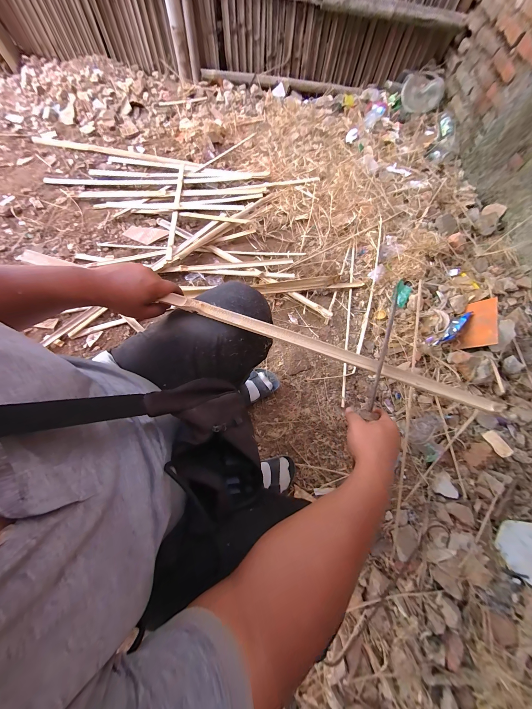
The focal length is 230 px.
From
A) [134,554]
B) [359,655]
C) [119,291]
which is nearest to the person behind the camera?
[134,554]

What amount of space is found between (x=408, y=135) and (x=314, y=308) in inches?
50.52

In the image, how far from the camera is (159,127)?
4.145 ft

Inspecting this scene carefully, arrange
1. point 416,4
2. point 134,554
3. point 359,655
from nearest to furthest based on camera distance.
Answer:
point 134,554, point 359,655, point 416,4

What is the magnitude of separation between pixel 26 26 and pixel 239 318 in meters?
2.433

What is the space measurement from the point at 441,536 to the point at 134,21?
262.5 centimetres

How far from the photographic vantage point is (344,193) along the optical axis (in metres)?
1.056

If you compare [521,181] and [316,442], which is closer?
[316,442]

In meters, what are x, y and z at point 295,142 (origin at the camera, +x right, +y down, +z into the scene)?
(0.159, -1.152, 1.242)

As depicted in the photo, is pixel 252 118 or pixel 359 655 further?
pixel 252 118

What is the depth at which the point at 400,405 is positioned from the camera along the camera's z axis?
0.815 m

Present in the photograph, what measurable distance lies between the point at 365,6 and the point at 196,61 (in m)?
0.894

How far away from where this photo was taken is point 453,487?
28.63 inches

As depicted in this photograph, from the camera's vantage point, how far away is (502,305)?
0.969 meters

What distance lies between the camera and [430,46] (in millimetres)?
1289

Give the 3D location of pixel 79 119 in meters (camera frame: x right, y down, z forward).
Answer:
(-1.003, -1.259, 1.228)

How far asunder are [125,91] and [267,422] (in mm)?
1967

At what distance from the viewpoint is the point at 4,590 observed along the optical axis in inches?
5.25

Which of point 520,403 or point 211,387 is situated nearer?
point 211,387

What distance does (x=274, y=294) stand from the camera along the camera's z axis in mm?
926

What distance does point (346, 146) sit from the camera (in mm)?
1226

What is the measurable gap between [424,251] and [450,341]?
15.61 inches

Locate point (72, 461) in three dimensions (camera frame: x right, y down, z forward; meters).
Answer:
(-0.174, 0.097, 0.206)
